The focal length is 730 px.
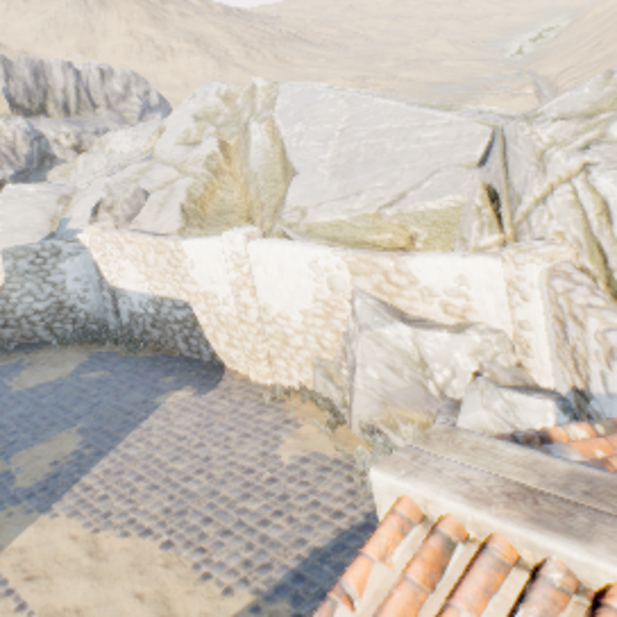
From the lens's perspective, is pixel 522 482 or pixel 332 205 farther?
pixel 332 205

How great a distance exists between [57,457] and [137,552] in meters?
3.96

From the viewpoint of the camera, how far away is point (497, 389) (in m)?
10.1

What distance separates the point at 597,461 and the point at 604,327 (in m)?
5.27

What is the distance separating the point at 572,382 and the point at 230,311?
8058 millimetres

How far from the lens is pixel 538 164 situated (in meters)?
11.8

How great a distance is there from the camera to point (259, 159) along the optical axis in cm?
2174

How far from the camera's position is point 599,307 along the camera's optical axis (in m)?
8.49

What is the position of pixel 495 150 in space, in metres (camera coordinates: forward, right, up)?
(13.25, 3.22, 2.86)

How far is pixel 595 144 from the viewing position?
36.5ft

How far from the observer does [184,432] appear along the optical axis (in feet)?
46.0

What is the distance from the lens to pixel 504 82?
69.2 metres

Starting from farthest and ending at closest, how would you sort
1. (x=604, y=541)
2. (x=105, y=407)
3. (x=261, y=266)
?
(x=105, y=407), (x=261, y=266), (x=604, y=541)

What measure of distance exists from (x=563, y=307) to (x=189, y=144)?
19.4 m

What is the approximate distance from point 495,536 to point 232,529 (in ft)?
28.9

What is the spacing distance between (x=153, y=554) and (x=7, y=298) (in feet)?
42.0

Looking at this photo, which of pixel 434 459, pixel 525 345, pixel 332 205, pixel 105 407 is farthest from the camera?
pixel 332 205

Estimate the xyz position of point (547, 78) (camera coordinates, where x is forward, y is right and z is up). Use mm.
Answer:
(71312, 22393, 22359)

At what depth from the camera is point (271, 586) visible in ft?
31.8

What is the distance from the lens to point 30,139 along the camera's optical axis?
3500 centimetres

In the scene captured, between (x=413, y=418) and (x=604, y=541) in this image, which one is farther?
(x=413, y=418)

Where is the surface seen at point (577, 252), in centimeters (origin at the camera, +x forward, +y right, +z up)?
(1013, 341, 81)

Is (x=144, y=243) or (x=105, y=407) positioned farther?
(x=144, y=243)
